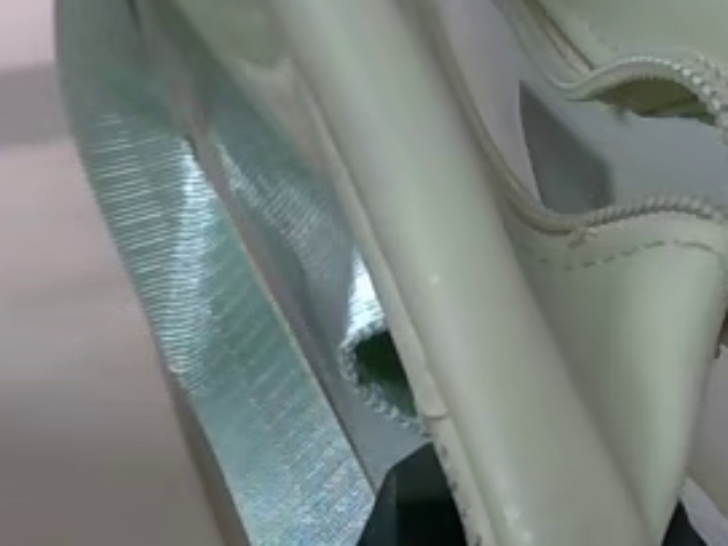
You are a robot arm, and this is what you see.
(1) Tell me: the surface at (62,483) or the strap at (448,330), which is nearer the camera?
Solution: strap at (448,330)
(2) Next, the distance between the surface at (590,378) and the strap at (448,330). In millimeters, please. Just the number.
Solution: 13
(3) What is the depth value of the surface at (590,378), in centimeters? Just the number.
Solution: 7.7
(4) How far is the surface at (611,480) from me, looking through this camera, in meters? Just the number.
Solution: 0.068
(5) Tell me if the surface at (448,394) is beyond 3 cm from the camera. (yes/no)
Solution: yes
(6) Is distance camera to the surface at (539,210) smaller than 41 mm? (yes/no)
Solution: no
